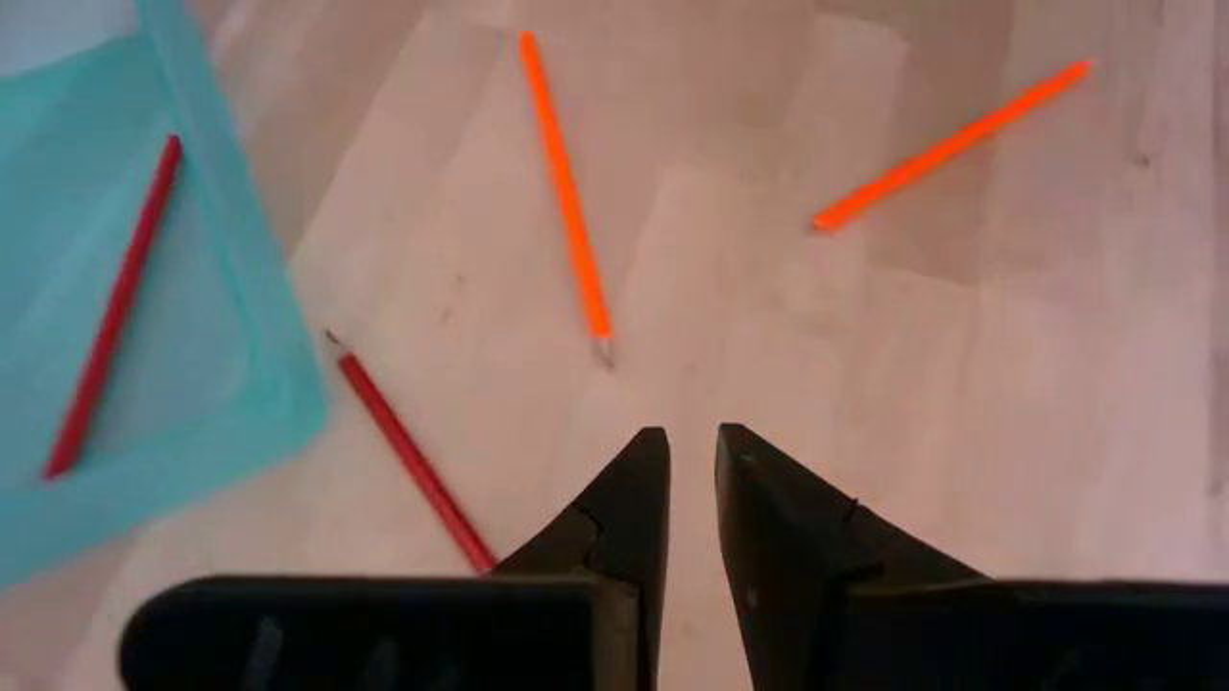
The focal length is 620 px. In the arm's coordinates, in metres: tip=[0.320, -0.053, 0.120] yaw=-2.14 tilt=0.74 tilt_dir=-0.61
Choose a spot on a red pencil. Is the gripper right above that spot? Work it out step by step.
Red pencil: pixel (73, 430)
Spot straight below the gripper: (635, 536)
Error right in the picture ≈ -0.214 m
Error up in the picture ≈ 0.038 m
Picture right, in the arm's axes = (cos(yaw), sin(yaw)) = (cos(-2.14), sin(-2.14)) = (-0.539, -0.842)
Picture up, in the arm's axes = (-sin(yaw), cos(yaw)) = (0.842, -0.539)
Move = error right · picture right + error up · picture up = -0.214 · (-0.539, -0.842) + 0.038 · (0.842, -0.539) = (0.147, 0.160) m
Target = tip + move = (0.320, -0.053) + (0.147, 0.160) = (0.467, 0.107) m
Length of the move = √(0.147² + 0.160²) = 0.217 m
Lined up (within 0.02 m)? 0.217 ≥ 0.02, so no
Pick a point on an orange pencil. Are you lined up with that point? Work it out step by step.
Orange pencil: pixel (903, 175)
Spot straight below the gripper: (635, 536)
Error right in the picture ≈ 0.120 m
Error up in the picture ≈ 0.154 m
Picture right, in the arm's axes = (cos(yaw), sin(yaw)) = (cos(-2.14), sin(-2.14)) = (-0.539, -0.842)
Picture up, in the arm's axes = (-sin(yaw), cos(yaw)) = (0.842, -0.539)
Move = error right · picture right + error up · picture up = 0.120 · (-0.539, -0.842) + 0.154 · (0.842, -0.539) = (0.065, -0.184) m
Target = tip + move = (0.320, -0.053) + (0.065, -0.184) = (0.385, -0.237) m
Length of the move = √(0.065² + (-0.184)²) = 0.195 m
Lined up (within 0.02 m)? 0.195 ≥ 0.02, so no
